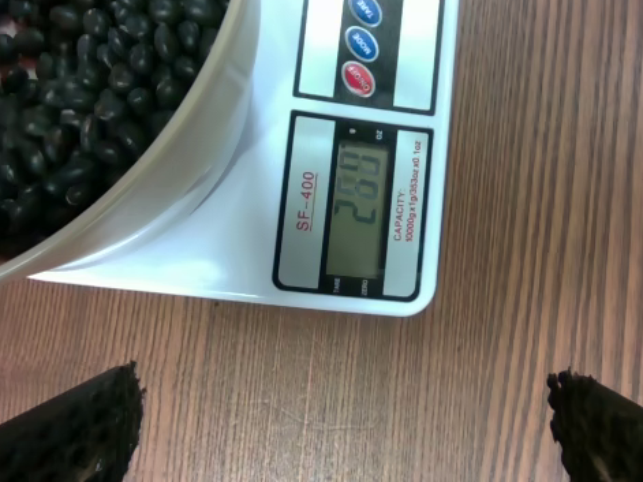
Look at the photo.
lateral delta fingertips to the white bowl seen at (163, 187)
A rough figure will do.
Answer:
4 centimeters left
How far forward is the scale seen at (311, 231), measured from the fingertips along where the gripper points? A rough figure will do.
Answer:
8 centimeters
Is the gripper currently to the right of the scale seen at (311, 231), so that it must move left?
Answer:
yes
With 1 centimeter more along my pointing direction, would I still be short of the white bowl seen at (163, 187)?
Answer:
yes
